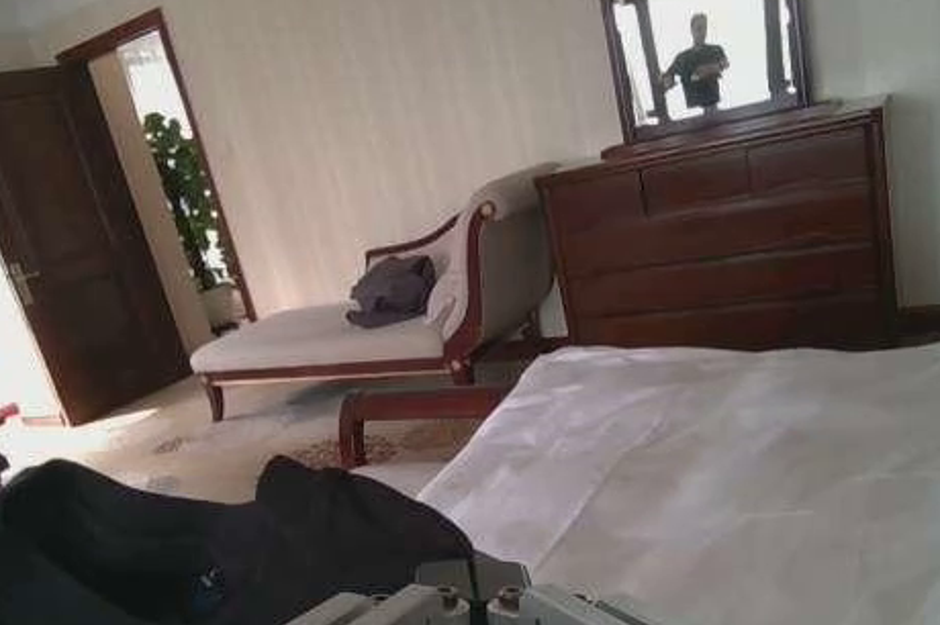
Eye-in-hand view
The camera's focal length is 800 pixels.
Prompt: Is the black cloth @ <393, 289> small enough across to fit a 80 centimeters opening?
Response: Yes

